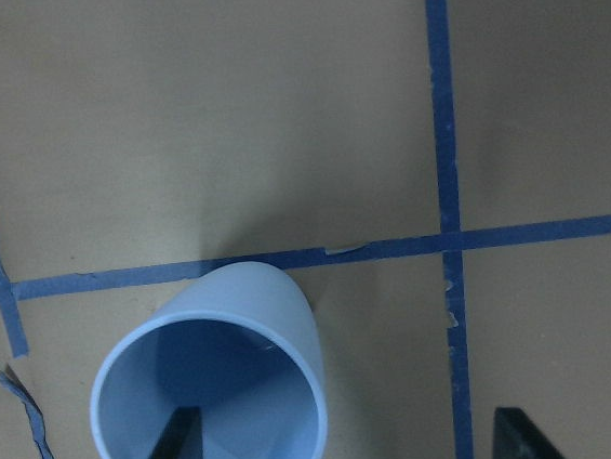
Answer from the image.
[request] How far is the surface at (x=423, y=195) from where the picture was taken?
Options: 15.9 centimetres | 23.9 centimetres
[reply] 23.9 centimetres
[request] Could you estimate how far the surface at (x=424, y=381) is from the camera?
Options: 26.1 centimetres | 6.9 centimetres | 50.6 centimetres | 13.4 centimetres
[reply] 26.1 centimetres
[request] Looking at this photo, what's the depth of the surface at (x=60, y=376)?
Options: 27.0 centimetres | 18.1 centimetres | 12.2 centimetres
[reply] 27.0 centimetres
